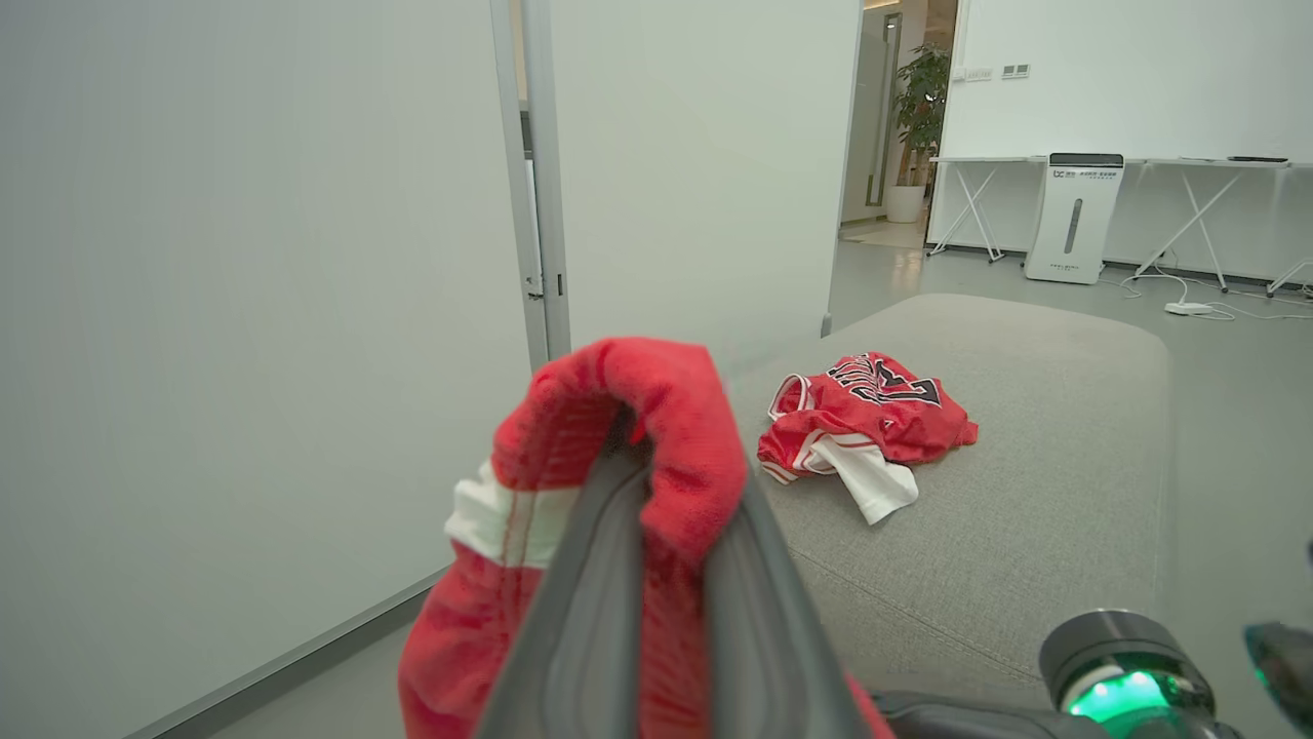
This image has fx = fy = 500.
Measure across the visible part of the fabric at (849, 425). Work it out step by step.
Real size ≈ 17.5 cm
Edge pixels: (777, 391), (923, 461)
Size in the image = √((923 − 777)² + (461 − 391)²) = 162 px
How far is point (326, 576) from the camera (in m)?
0.660
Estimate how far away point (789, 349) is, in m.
1.412
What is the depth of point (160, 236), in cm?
46.7
